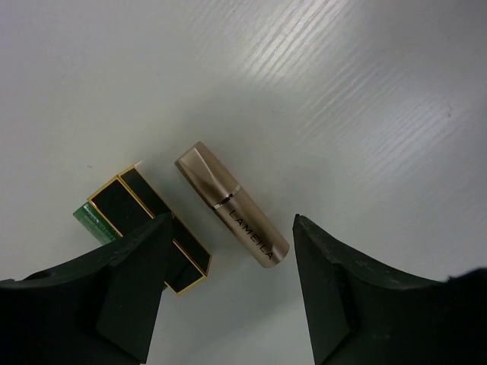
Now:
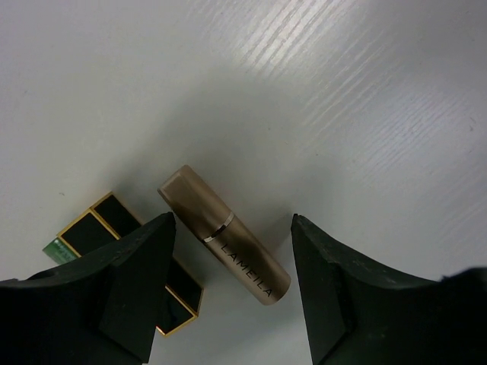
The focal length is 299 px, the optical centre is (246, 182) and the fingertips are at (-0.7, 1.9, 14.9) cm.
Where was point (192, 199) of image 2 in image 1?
[204, 170]
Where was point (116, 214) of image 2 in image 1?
[139, 183]
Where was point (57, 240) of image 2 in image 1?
[86, 205]
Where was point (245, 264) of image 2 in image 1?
[249, 228]
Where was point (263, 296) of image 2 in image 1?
[264, 259]
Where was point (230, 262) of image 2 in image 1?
[236, 227]
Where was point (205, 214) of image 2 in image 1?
[216, 182]
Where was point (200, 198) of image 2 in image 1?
[211, 169]
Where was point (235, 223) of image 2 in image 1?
[241, 193]
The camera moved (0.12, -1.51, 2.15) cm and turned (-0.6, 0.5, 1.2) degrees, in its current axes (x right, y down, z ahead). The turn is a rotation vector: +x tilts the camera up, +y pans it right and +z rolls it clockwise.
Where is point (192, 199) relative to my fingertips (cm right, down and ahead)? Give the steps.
Match in image 1: (204, 170)
Lens distortion: small
Corrected for the turn = (204, 170) rotated by (0.6, -0.5, -1.2) degrees = (201, 168)
Parallax in y = 168 - 199 = -31 px
Pixels from centre = 168 - 182 = -14 px
Depth = (focal length * move down - pixels from centre * move ahead) / parallax = (299 * (-1.51) - (-14) * 2.15) / (-31) = (-451.49 - (-30.1)) / (-31) = -421.39 / (-31) = 13.6 cm
Right of the camera = (x - centre x) * depth / focal length = (192 - 246) * 13.6 / 299 = -2.5 cm
Down from the camera = (y - centre y) * depth / focal length = (199 - 182) * 13.6 / 299 = 0.8 cm
Offset = (right, down, depth) - fingertips = (-2.5, 0.8, 13.6) - (-0.7, 1.9, 14.9) = (-1.8, -1.1, -1.3) cm
Is that point where the fingertips would close? maybe
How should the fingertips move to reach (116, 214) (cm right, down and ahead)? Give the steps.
Match in image 1: (139, 183)
Lens distortion: small
Corrected for the turn = (139, 183) rotated by (0.6, -0.5, -1.2) degrees = (136, 182)
Parallax in y = 182 - 214 = -32 px
Pixels from centre = 182 - 182 = 0 px
Depth = (focal length * move down - pixels from centre * move ahead) / parallax = (299 * (-1.51) - 0 * 2.15) / (-32) = (-451.49 - 0) / (-32) = -451.49 / (-32) = 14.1 cm
Right of the camera = (x - centre x) * depth / focal length = (116 - 246) * 14.1 / 299 = -6.1 cm
Down from the camera = (y - centre y) * depth / focal length = (214 - 182) * 14.1 / 299 = 1.5 cm
Offset = (right, down, depth) - fingertips = (-6.1, 1.5, 14.1) - (-0.7, 1.9, 14.9) = (-5.4, -0.4, -0.8) cm
Is that point where the fingertips would close? no
